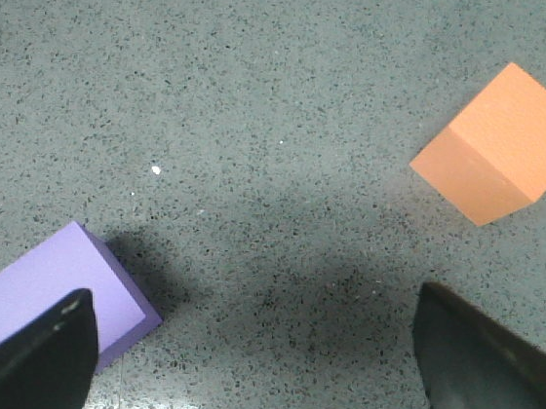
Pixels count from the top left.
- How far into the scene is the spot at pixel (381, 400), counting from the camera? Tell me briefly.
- In this image, the depth of the spot at pixel (381, 400) is roughly 0.284 m.
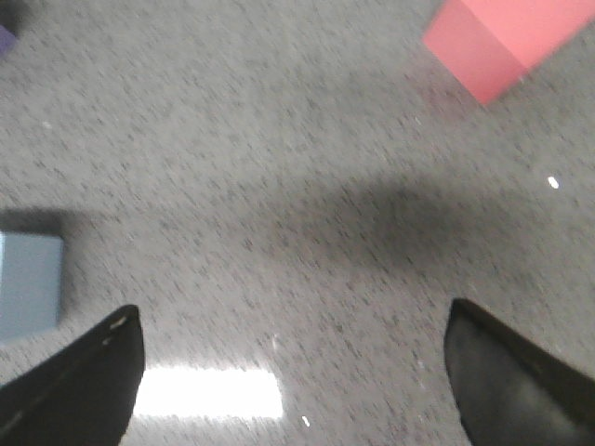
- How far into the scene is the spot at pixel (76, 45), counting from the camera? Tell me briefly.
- In this image, the depth of the spot at pixel (76, 45) is roughly 0.311 m.
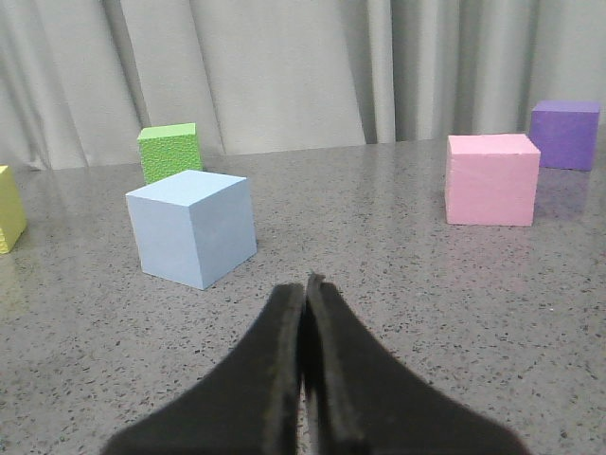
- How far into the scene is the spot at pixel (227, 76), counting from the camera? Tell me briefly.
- In this image, the depth of the spot at pixel (227, 76) is roughly 0.605 m.
